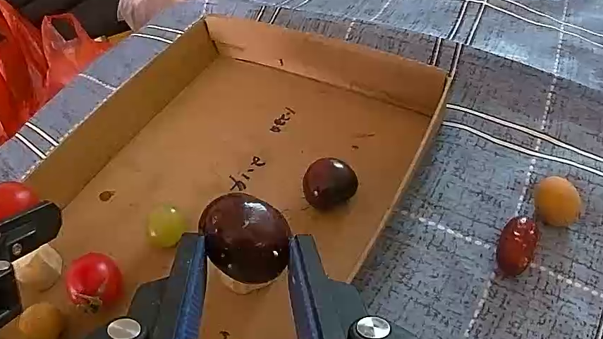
<question>Shove the dark purple fruit near x=328, y=182 toward the tan round fruit near x=555, y=195: does it go left or right in this picture?</question>
<answer>right</answer>
<question>If the cloth near x=539, y=48 were pushed directly away from the centre of the photo, which way would it move in the image, left or right?</question>
<answer>right</answer>
<question>From the camera, which is not to the right of the other, the tan round fruit near x=555, y=195 or the dark purple fruit near x=328, y=182?</question>
<answer>the dark purple fruit</answer>
